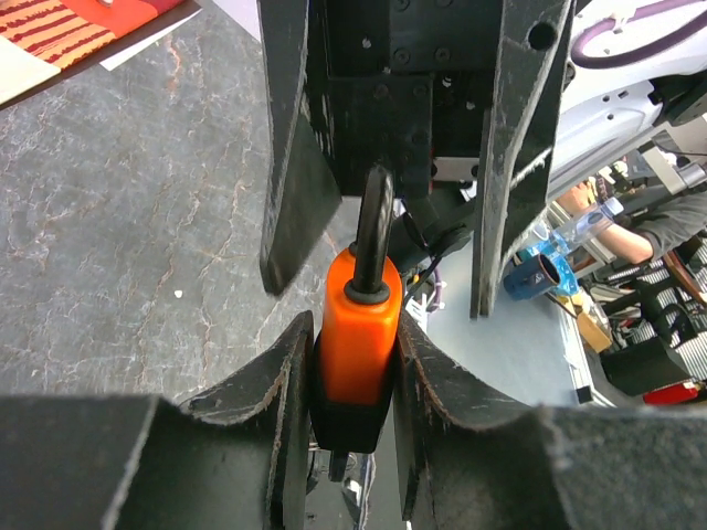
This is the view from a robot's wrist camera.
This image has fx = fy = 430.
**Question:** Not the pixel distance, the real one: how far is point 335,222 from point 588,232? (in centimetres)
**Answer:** 60.3 centimetres

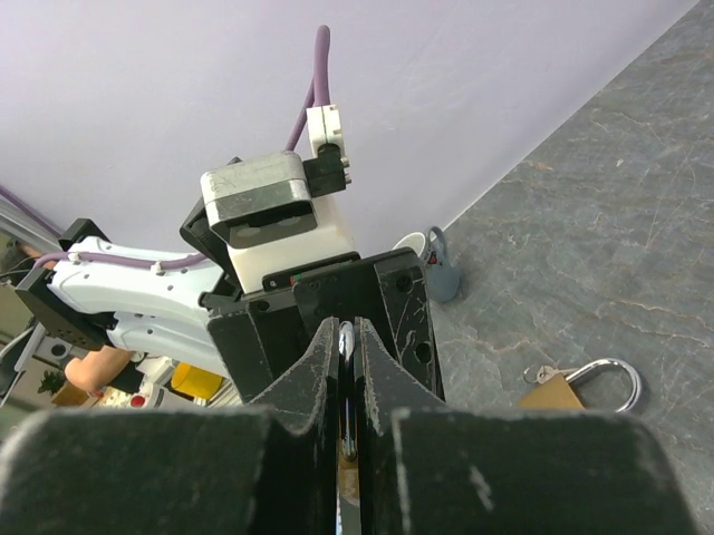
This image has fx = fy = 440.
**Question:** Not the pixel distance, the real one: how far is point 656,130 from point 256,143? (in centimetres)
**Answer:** 52.6 centimetres

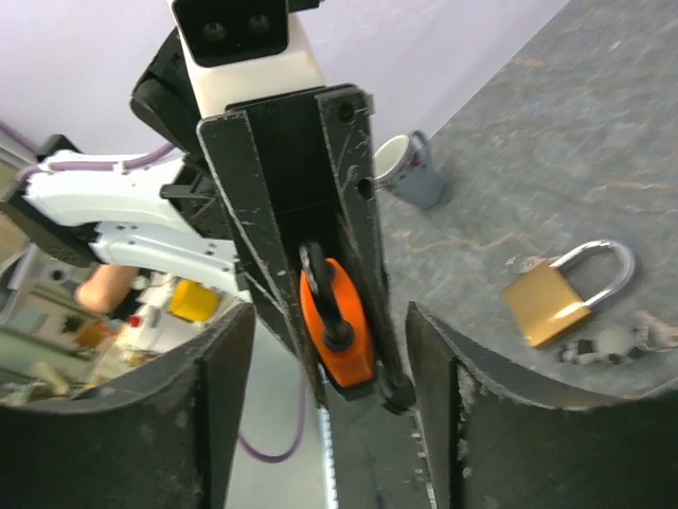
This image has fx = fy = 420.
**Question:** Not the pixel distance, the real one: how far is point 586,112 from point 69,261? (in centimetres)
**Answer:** 58.3 centimetres

